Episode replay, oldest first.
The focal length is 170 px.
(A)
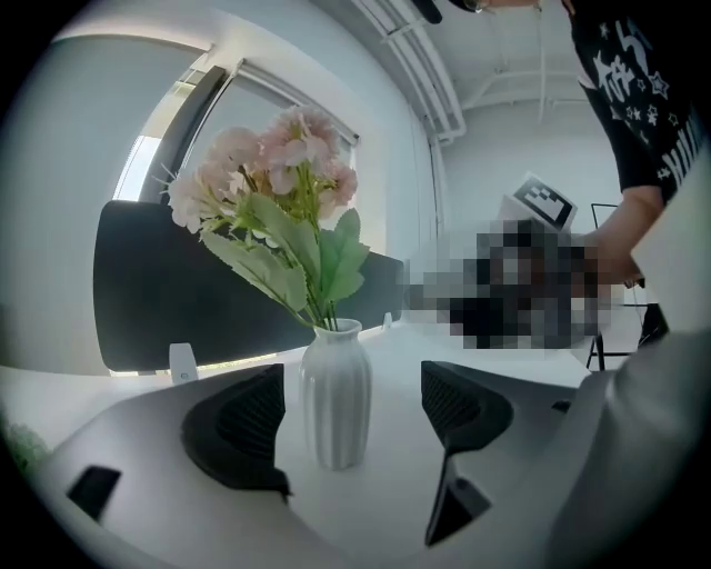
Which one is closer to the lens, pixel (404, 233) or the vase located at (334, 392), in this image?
vase located at (334, 392)
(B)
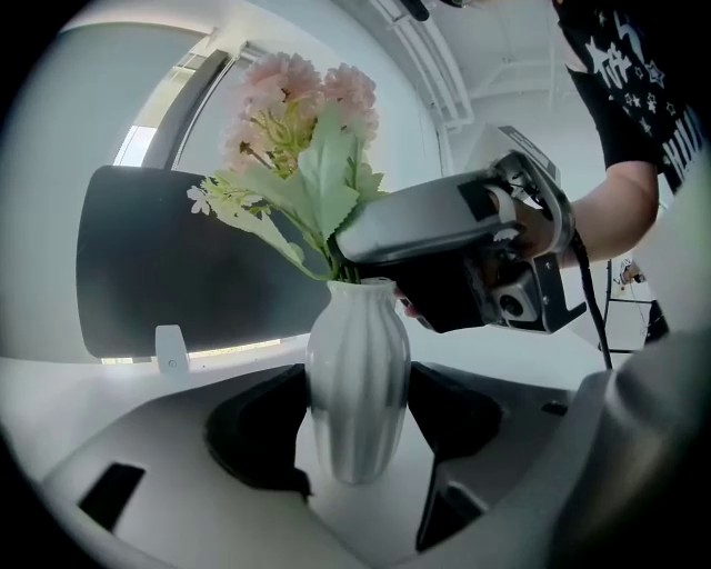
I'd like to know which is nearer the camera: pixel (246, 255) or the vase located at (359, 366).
vase located at (359, 366)
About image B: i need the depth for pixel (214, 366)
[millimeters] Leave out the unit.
174
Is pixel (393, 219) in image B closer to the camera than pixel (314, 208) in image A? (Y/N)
Y
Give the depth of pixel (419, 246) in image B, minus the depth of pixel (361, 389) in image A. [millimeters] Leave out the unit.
-40
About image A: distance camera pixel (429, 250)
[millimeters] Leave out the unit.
1261
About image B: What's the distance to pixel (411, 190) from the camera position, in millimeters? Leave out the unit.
61
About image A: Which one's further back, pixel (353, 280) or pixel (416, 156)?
pixel (416, 156)
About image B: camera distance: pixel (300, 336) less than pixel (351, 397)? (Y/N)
N
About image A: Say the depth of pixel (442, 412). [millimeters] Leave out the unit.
61
